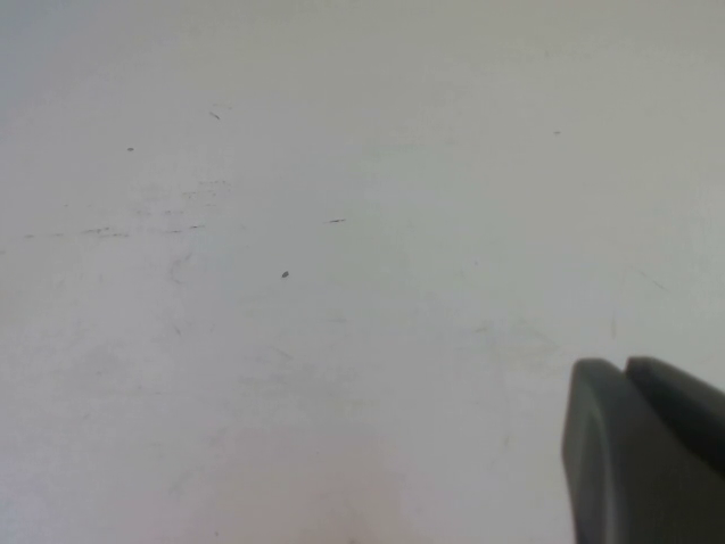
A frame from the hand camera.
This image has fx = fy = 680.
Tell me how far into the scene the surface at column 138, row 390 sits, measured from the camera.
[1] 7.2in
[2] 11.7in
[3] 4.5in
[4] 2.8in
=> [2] 11.7in
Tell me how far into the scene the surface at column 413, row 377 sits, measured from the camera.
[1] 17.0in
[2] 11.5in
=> [2] 11.5in
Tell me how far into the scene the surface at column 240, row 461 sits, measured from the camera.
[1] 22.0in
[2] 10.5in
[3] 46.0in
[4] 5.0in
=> [2] 10.5in
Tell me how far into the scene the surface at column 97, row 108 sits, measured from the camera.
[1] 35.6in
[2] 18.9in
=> [2] 18.9in
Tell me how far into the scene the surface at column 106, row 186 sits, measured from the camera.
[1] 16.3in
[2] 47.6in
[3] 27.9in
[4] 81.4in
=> [1] 16.3in
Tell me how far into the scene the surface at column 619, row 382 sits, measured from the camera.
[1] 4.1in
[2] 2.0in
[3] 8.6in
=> [1] 4.1in
